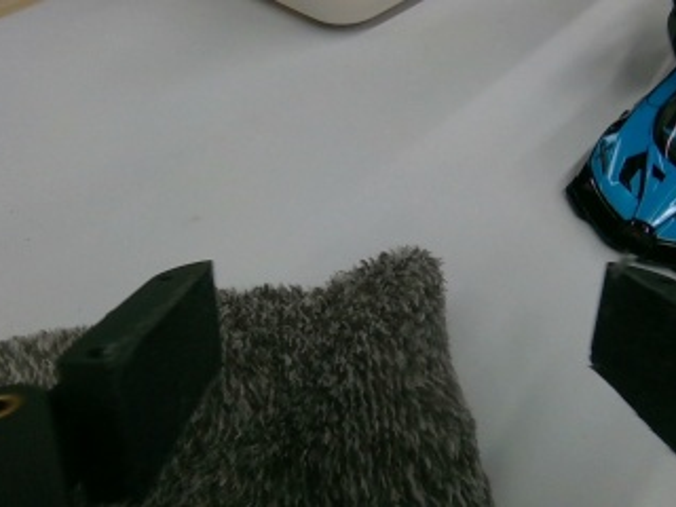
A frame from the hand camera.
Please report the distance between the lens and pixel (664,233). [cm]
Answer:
I'd say 16.5 cm.
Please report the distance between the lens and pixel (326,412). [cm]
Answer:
I'd say 12.2 cm.
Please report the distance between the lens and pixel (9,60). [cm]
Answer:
I'd say 30.2 cm.
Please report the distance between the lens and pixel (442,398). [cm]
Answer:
I'd say 12.4 cm.
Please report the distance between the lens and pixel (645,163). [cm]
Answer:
I'd say 17.4 cm.
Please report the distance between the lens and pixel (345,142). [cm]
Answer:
I'd say 22.8 cm.
